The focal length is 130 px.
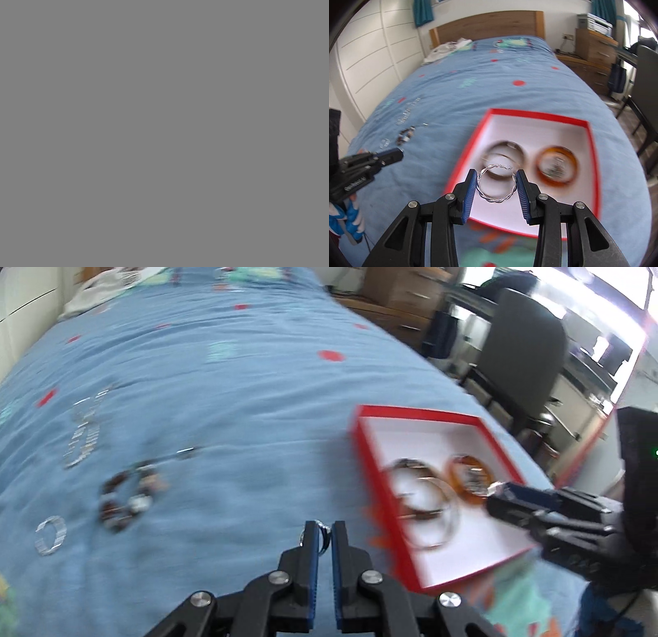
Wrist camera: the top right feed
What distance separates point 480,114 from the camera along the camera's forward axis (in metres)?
0.305

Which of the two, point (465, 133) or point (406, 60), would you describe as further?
point (406, 60)

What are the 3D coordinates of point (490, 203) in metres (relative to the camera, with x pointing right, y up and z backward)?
(-0.009, -0.095, -0.172)

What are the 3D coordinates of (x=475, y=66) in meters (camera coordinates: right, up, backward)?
(-0.114, 0.403, -0.606)

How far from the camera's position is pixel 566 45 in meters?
1.168

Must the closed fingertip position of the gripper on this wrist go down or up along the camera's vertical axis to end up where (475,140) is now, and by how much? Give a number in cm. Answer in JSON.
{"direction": "up", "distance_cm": 3.5}

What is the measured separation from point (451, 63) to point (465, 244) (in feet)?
3.384

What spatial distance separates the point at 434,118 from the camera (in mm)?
320

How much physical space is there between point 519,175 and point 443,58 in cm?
139.3

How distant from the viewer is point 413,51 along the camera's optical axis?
1233 mm

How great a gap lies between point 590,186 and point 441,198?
19.5 cm

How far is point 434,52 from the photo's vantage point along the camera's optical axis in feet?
3.741

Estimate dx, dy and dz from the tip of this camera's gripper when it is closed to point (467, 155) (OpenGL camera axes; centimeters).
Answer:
(-4.6, 1.2, -6.3)

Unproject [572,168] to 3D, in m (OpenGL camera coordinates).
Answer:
(0.126, -0.047, -0.179)

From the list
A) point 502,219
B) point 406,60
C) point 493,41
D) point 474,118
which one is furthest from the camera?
point 406,60

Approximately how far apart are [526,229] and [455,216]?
0.126 metres

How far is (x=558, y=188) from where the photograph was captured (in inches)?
6.62

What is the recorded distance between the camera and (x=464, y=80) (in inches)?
18.78

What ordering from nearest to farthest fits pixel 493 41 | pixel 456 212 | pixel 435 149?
pixel 456 212, pixel 435 149, pixel 493 41

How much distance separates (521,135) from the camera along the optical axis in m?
0.244

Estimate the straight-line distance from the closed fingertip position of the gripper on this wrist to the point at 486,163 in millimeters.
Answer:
82

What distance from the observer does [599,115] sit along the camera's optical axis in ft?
0.843

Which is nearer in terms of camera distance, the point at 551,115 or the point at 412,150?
the point at 551,115

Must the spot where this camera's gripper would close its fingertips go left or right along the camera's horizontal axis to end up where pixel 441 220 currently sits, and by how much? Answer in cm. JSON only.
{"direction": "left", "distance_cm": 3.1}

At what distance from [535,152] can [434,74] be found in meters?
0.761

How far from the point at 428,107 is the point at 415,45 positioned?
1887 millimetres
